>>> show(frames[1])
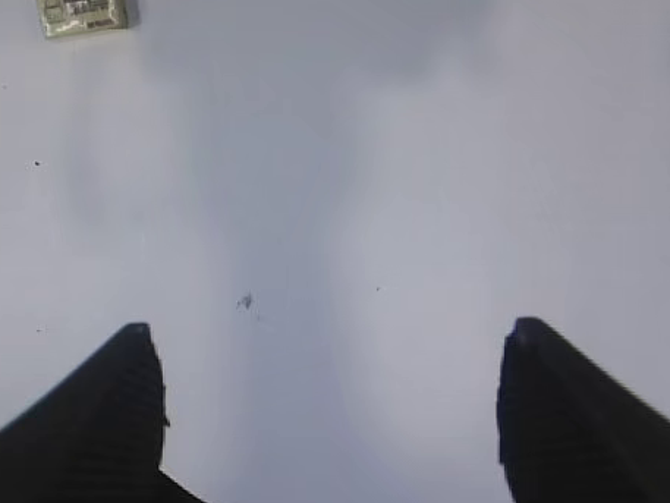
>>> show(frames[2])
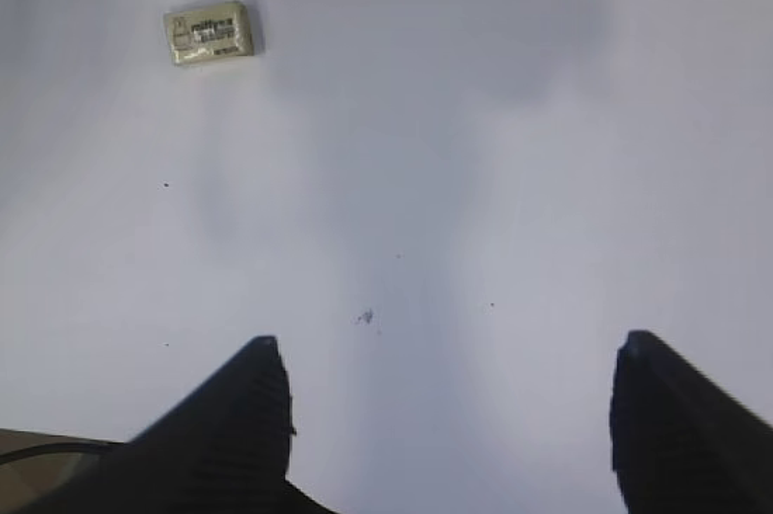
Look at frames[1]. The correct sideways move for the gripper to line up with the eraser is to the left.
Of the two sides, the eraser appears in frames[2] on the left.
